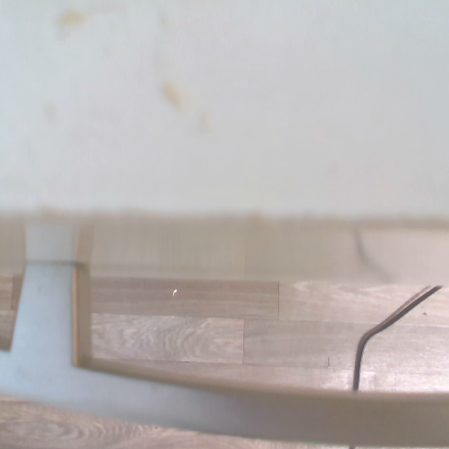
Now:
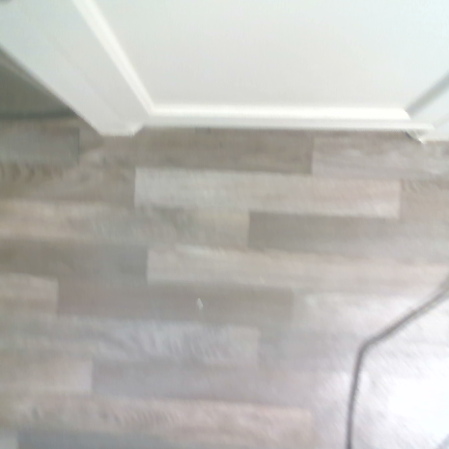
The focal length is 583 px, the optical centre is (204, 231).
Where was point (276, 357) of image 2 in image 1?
[264, 353]
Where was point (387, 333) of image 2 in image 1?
[389, 322]
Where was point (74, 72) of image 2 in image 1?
out of view
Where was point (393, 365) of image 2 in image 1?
[397, 359]
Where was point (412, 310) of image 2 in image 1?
[416, 295]
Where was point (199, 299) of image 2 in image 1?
[175, 291]
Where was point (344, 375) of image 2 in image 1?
[342, 371]
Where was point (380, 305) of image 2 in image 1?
[380, 290]
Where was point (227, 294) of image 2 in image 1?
[206, 282]
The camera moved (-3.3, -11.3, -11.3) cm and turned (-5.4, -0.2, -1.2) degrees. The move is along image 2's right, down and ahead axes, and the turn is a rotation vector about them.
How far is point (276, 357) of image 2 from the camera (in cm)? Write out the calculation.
Same point in image 1: (264, 353)
Lens distortion: small
With the camera's turn undone = (264, 353) rotated by (5.4, 0.2, 1.2) degrees = (263, 298)
Parallax in y = 298 - 357 = -59 px
Pixels from centre = 298 - 231 = 67 px
Depth = (focal length * move down - pixels from centre * move ahead) / parallax = (583 * (-11.3) - 67 * (-11.3)) / (-59) = (-6587.9 - (-757.1)) / (-59) = -5830.8 / (-59) = 98.8 cm
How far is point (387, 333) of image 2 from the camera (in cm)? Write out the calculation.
Same point in image 1: (389, 322)
Lens distortion: small
With the camera's turn undone = (389, 322) rotated by (5.4, 0.2, 1.2) degrees = (388, 270)
Parallax in y = 270 - 333 = -63 px
Pixels from centre = 270 - 231 = 39 px
Depth = (focal length * move down - pixels from centre * move ahead) / parallax = (583 * (-11.3) - 39 * (-11.3)) / (-63) = (-6587.9 - (-440.7)) / (-63) = -6147.2 / (-63) = 97.6 cm
